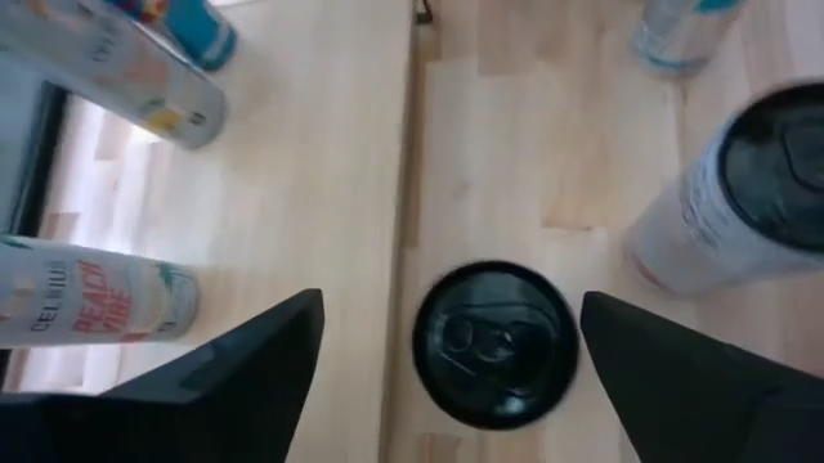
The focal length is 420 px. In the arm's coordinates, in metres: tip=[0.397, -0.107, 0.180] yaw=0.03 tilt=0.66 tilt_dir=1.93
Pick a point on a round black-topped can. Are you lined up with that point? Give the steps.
Round black-topped can: at (496, 344)
Going straight down, the gripper lands at: (470, 317)
Gap right in the picture ~ 0.008 m
Gap up in the picture ~ -0.008 m
Picture right, in the arm's axes = (cos(yaw), sin(yaw)) = (cos(0.03), sin(0.03)) = (1.000, 0.030)
Picture up, in the arm's axes = (-sin(yaw), cos(yaw)) = (-0.030, 1.000)
Move = gap right * picture right + gap up * picture up = 0.008 * (1.000, 0.030) + (-0.008) * (-0.030, 1.000) = (0.008, -0.008) m
Goal = tip + move = (0.397, -0.107) + (0.008, -0.008) = (0.405, -0.115) m
Length of the move = sqrt(0.008**2 + (-0.008)**2) = 0.011 m
Lined up (within 0.02 m)? 0.011 < 0.02, so yes
